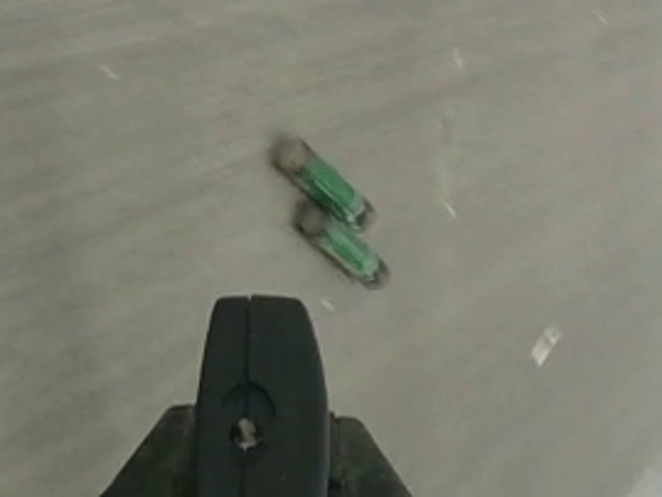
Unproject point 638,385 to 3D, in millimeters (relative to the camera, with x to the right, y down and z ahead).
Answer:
(174, 78, 612)

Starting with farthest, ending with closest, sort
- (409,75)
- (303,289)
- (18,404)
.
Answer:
1. (409,75)
2. (303,289)
3. (18,404)

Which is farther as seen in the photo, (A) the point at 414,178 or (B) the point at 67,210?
(A) the point at 414,178

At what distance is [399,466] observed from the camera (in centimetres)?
38.4

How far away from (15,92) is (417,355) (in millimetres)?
203

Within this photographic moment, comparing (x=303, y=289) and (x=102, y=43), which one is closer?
(x=102, y=43)

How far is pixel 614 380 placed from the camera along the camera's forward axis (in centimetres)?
57.1

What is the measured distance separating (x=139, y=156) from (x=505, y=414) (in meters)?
0.260

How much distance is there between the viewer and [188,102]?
0.261m

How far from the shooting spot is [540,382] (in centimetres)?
48.7

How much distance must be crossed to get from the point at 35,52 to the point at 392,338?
18.1 cm

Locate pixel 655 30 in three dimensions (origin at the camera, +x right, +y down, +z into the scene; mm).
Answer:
(159, -107, 538)

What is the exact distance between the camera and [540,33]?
1.395ft

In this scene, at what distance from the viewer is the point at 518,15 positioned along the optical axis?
406 mm

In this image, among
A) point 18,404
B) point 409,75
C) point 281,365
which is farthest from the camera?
point 409,75

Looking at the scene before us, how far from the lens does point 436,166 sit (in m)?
0.371

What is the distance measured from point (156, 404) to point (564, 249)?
26.4 centimetres

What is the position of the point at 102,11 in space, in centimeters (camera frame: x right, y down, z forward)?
(-5.0, -5.2, 23.3)

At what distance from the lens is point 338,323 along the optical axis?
0.334 meters

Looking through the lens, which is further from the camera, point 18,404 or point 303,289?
point 303,289

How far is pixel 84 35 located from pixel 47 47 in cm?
1.1

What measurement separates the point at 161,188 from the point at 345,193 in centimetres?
7.0

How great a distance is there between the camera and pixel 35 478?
0.237 metres
